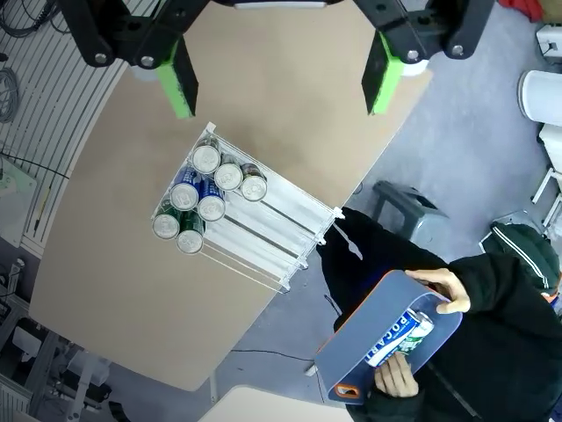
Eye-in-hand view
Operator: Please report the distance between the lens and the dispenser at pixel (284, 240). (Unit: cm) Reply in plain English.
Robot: The camera is separated from the dispenser at pixel (284, 240) by 76.4 cm.
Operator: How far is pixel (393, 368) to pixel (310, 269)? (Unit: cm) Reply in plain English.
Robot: The distance separating pixel (393, 368) and pixel (310, 269) is roughly 136.9 cm.
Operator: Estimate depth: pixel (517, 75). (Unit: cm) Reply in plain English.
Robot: Pixel (517, 75) lies at roughly 167.9 cm from the camera.
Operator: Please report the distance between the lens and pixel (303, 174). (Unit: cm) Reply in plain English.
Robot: As far as I can tell, pixel (303, 174) is 72.3 cm from the camera.
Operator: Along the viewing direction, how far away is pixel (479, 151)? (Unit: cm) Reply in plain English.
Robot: The depth of pixel (479, 151) is 183.5 cm.
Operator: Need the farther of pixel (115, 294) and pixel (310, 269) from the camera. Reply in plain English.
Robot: Looking at pixel (115, 294) and pixel (310, 269), the one further back is pixel (310, 269).
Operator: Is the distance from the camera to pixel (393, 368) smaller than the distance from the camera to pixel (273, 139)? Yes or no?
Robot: Yes.
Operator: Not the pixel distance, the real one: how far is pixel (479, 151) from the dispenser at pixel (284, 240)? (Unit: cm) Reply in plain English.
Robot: Pixel (479, 151) and the dispenser at pixel (284, 240) sit about 178.9 cm from each other.
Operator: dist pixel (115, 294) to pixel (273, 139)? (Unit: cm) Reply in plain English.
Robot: The straight-line distance between pixel (115, 294) and pixel (273, 139) is 56.3 cm.
